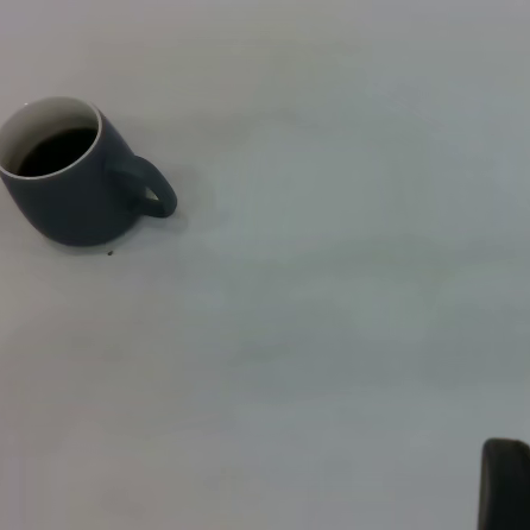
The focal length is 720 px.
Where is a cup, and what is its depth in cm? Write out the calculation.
Location: (70, 190)
Edge pixels: (31, 224), (120, 136)
Apparent size = √((120 − 31)² + (224 − 136)²) = 125 px
Physical size ≈ 9.1 cm
Depth = focal length × physical size / apparent size = 720 × 9.1 / 125 = 52.4 cm
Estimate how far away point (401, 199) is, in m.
0.571
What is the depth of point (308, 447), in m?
0.478
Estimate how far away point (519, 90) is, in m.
0.620
